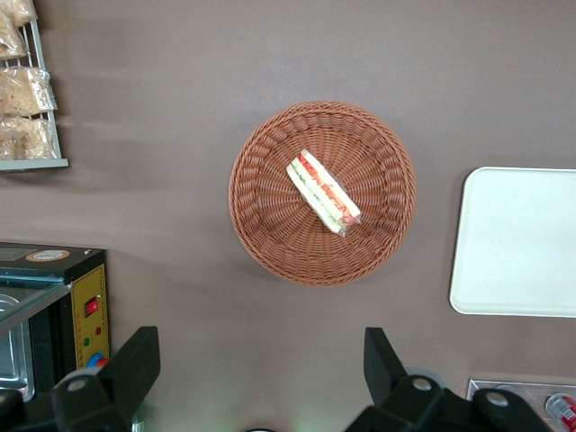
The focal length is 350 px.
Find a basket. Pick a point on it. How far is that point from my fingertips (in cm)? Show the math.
Where the fingertips would meet: pixel (264, 332), depth ≈ 16.3 cm
Basket: pixel (270, 225), depth ≈ 60.5 cm
Ahead = object depth - fingertip depth = 60.5 - 16.3 = 44.2 cm
Right of the fingertips ≈ -2.3 cm
Down from the fingertips ≈ -4.4 cm
Total distance = √(ahead² + right² + down²) = √(44.2² + (-2.3)² + (-4.4)²) = 44.5 cm
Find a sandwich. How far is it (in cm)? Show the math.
Location: (324, 193)
Opposite edges: (308, 204), (337, 182)
Apparent span = √((337 - 308)² + (204 - 182)²) = 36 px
True span ≈ 5.2 cm
Distance from the camera = focal length · true span / apparent span = 350 · 5.2 / 36 = 50.6 cm
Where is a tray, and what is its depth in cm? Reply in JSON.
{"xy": [517, 243], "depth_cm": 61.1}
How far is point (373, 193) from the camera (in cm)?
58.6
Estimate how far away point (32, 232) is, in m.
0.632
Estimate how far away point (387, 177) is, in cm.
57.2
